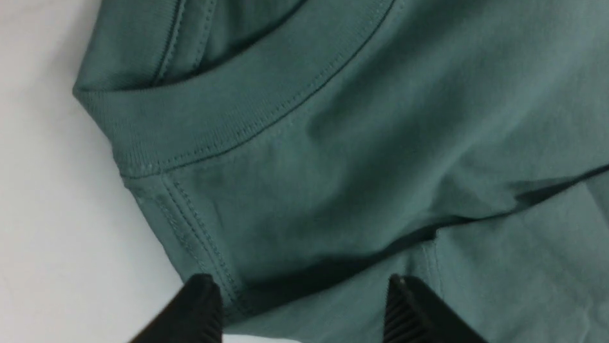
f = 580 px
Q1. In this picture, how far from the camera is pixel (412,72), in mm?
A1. 187 mm

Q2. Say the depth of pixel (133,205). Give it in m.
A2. 0.181 m

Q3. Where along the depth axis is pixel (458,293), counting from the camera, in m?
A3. 0.212 m

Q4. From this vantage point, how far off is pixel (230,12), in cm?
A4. 17.0 cm

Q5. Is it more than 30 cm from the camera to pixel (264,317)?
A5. no

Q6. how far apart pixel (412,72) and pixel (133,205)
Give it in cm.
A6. 9.8 cm

